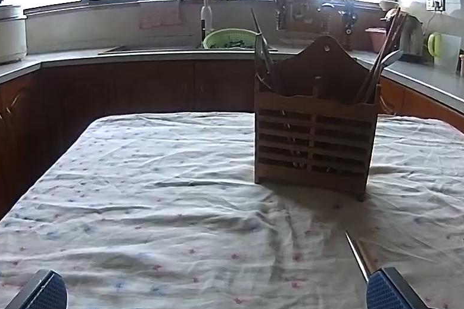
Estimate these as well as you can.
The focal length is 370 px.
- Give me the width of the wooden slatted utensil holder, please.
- About 144 millimetres across.
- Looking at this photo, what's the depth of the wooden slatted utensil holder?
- It's about 421 millimetres away.
